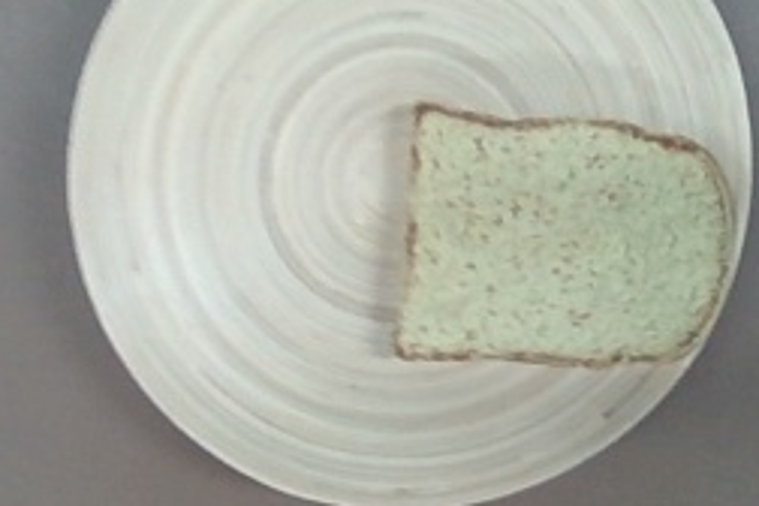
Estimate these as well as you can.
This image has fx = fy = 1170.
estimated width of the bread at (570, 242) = 144 mm
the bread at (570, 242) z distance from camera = 523 mm
